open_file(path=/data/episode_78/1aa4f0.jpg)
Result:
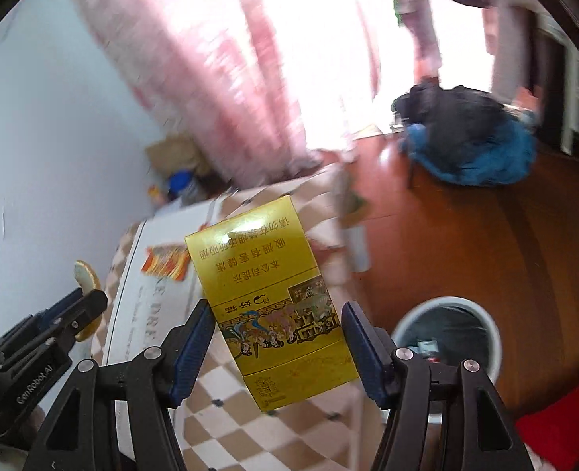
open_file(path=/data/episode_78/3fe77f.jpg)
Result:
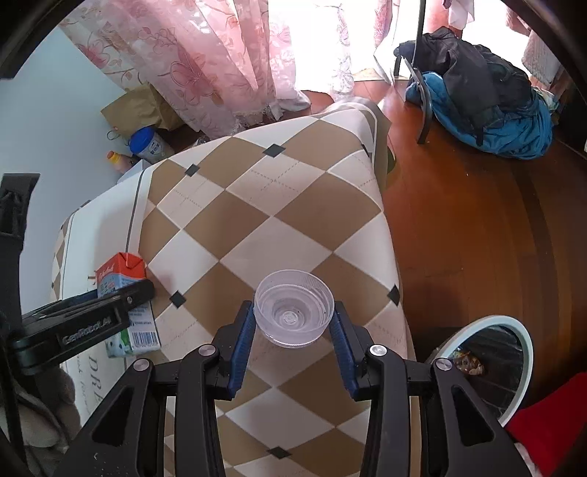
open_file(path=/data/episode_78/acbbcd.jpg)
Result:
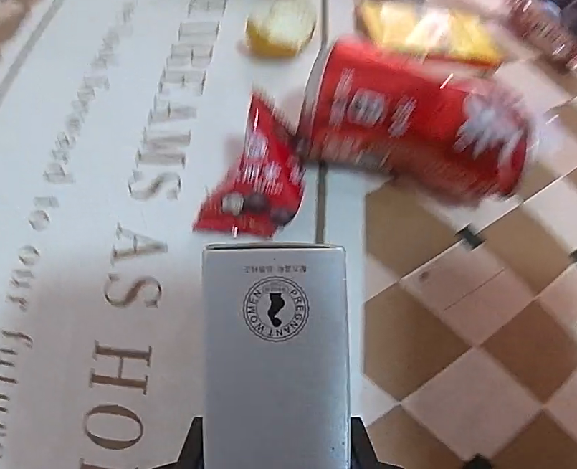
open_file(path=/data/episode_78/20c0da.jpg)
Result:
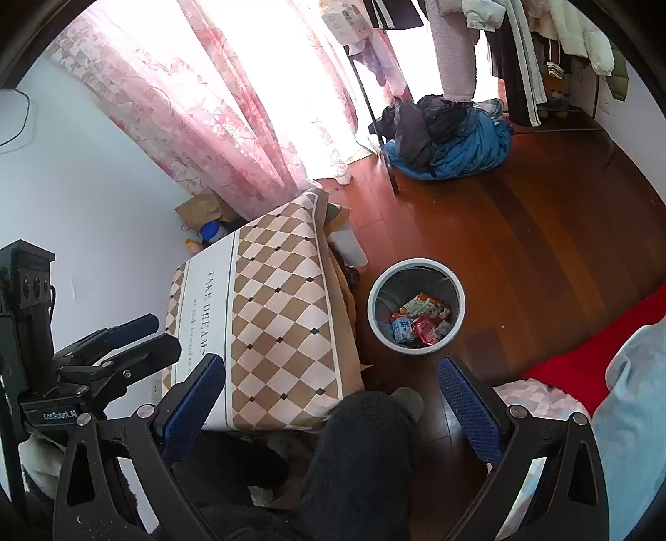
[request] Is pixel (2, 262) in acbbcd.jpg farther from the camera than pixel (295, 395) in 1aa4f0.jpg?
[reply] yep
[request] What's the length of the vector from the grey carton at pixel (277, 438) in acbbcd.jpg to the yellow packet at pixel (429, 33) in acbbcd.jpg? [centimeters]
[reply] 29.6 centimetres
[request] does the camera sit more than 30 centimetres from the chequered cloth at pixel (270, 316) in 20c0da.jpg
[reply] yep
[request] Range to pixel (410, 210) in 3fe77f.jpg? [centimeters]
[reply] 55.6 centimetres
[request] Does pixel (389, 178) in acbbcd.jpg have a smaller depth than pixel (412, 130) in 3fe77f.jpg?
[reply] yep
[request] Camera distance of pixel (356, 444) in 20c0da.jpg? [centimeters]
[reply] 30.4 centimetres
